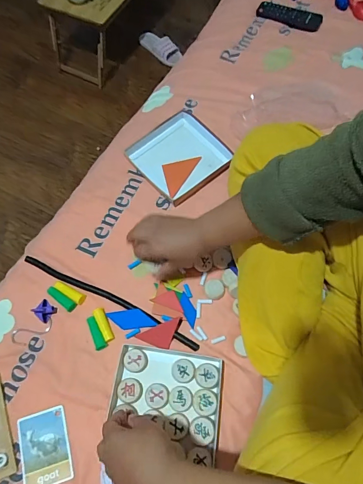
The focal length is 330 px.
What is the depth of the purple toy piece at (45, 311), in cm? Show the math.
Edge pixels: (32, 309), (47, 323)
Physical span ≈ 3.6 cm
Apparent span = √((47 − 32)² + (323 − 309)²) = 21 px
Depth = focal length × physical span / apparent span = 330 × 3.6 / 21 = 56.6 cm
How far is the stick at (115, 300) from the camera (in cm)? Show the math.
Edge pixels: (26, 255), (199, 345)
Physical span ≈ 34.0 cm
Apparent span = √((199 − 26)² + (345 − 255)²) = 195 px
Depth = focal length × physical span / apparent span = 330 × 34.0 / 195 = 57.5 cm
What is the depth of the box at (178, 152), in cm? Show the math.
Edge pixels: (147, 180), (211, 132)
Physical span ≈ 16.9 cm
Apparent span = √((211 − 147)² + (180 − 132)²) = 80 px
Depth = focal length × physical span / apparent span = 330 × 16.9 / 80 = 69.7 cm
